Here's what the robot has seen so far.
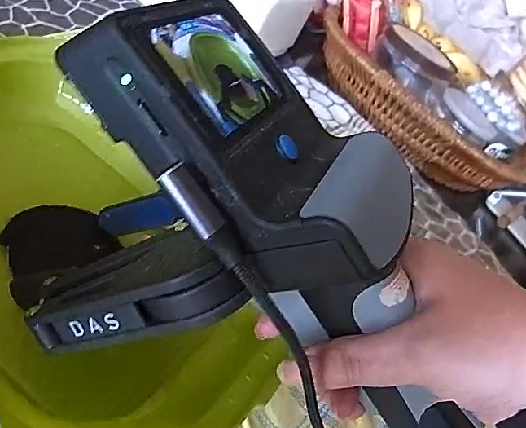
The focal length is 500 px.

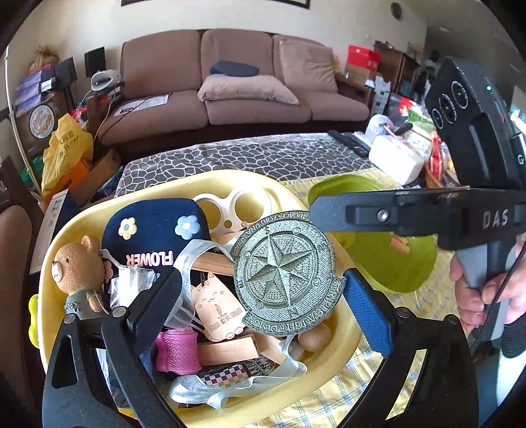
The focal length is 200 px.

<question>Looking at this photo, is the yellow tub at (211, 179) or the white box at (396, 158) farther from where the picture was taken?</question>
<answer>the white box</answer>
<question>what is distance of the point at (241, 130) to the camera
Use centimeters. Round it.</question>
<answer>105 centimeters</answer>
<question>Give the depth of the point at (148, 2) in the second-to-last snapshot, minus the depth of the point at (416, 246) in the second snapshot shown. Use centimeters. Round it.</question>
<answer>19 centimeters</answer>
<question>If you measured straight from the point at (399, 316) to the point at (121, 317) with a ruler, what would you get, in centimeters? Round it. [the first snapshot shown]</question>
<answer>10 centimeters</answer>
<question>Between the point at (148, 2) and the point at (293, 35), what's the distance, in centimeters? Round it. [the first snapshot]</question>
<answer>17 centimeters</answer>
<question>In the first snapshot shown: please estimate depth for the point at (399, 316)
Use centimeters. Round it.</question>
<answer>17 centimeters</answer>
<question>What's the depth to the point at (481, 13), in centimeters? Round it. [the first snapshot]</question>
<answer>133 centimeters</answer>
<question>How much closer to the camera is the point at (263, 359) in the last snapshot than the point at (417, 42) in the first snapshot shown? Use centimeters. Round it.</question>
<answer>42 centimeters</answer>
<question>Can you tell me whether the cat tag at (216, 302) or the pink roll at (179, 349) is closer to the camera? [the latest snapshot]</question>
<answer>the pink roll</answer>
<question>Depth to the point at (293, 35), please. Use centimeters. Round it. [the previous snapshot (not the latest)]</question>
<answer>55 centimeters</answer>
